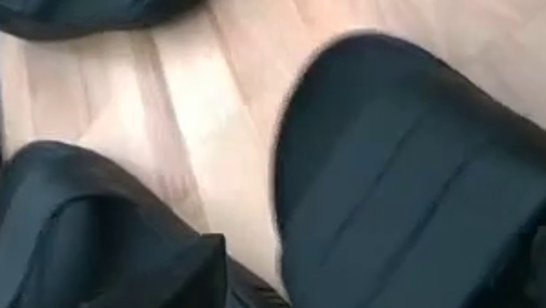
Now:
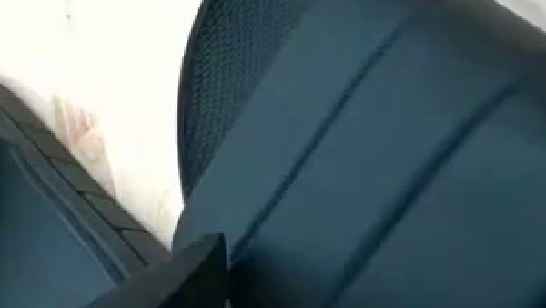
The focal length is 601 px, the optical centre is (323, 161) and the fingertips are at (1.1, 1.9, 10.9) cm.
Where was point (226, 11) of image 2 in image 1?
[306, 105]
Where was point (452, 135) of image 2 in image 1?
[453, 173]
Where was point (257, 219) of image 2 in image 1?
[329, 247]
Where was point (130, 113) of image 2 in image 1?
[222, 182]
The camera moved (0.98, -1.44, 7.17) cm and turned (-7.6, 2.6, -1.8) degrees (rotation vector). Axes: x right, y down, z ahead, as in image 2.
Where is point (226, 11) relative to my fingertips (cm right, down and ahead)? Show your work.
In image 1: (306, 105)
Lens distortion: small
Corrected for the turn = (306, 105) rotated by (7.6, -2.6, 1.8) degrees = (281, 22)
Shift in x = 281 - 226 = 55 px
Pixels from centre = 281 - 323 = -42 px
Depth = (focal length * move right - pixels from centre * move ahead) / shift = (601 * 0.98 - (-42) * 7.17) / 55 = (588.98 - (-301.14)) / 55 = 890.12 / 55 = 16.2 cm
Right of the camera = (x - centre x) * depth / focal length = (226 - 323) * 16.2 / 601 = -2.6 cm
Down from the camera = (y - centre y) * depth / focal length = (11 - 161) * 16.2 / 601 = -4.0 cm
From the fingertips = (right, down, depth) - fingertips = (-2.6, -4.0, 16.2) - (1.1, 1.9, 10.9) = (-3.7, -5.9, 5.3) cm
Between the fingers? no
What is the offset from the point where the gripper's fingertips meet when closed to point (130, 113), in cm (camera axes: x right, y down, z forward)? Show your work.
In image 1: (222, 182)
Lens distortion: small
Corrected for the turn = (222, 182) rotated by (7.6, -2.6, 1.8) degrees = (194, 98)
Shift in x = 194 - 130 = 64 px
Pixels from centre = 194 - 323 = -129 px
Depth = (focal length * move right - pixels from centre * move ahead) / shift = (601 * 0.98 - (-129) * 7.17) / 64 = (588.98 - (-924.93)) / 64 = 1513.91 / 64 = 23.7 cm
Right of the camera = (x - centre x) * depth / focal length = (130 - 323) * 23.7 / 601 = -7.6 cm
Down from the camera = (y - centre y) * depth / focal length = (113 - 161) * 23.7 / 601 = -1.9 cm
From the fingertips = (right, down, depth) - fingertips = (-7.6, -1.9, 23.7) - (1.1, 1.9, 10.9) = (-8.7, -3.8, 12.8) cm
Between the fingers? no
